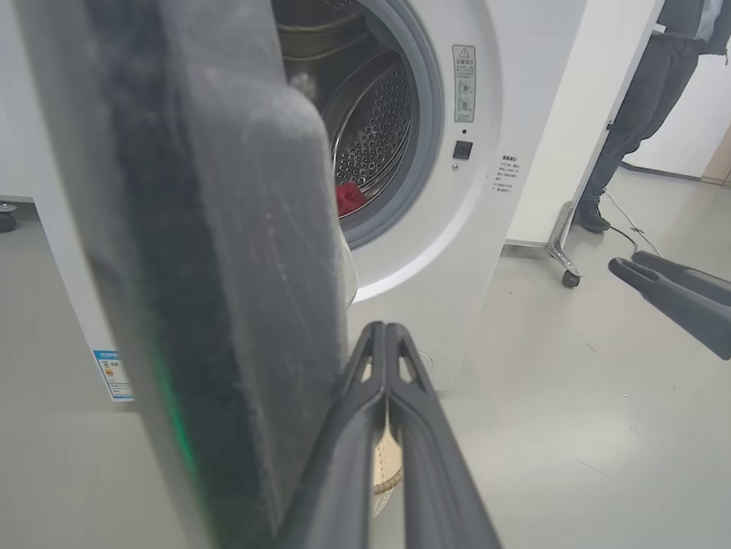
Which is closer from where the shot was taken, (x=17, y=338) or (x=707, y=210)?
(x=17, y=338)

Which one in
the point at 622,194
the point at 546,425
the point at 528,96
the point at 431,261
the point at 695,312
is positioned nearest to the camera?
the point at 695,312

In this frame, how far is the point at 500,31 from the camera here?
1.151 ft

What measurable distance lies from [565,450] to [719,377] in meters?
0.560

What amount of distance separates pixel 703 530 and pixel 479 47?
756 millimetres

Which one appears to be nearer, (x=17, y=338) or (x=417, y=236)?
(x=417, y=236)

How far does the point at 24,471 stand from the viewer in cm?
48.6

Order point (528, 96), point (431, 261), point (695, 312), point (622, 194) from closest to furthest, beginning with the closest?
1. point (695, 312)
2. point (528, 96)
3. point (431, 261)
4. point (622, 194)

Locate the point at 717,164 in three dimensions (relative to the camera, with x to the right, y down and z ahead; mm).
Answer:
(2747, -859, 2683)

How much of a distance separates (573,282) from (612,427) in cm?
52.8

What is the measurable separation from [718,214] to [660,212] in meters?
0.544

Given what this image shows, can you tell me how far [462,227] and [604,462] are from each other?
490 mm

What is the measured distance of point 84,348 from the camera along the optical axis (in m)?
0.673

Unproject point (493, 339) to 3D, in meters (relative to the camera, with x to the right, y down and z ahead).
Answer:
(0.297, 0.152, 0.850)

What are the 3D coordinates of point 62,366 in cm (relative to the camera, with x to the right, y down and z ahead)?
(-51.3, 15.6, 63.5)

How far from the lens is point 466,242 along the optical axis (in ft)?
1.580

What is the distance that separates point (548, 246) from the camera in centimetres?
120.2

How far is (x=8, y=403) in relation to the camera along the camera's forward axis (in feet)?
1.848

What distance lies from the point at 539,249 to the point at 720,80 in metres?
2.437

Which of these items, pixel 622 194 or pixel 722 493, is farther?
pixel 622 194

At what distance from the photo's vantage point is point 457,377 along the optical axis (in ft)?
2.387

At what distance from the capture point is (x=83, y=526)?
1.449 ft

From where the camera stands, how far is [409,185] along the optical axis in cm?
44.4
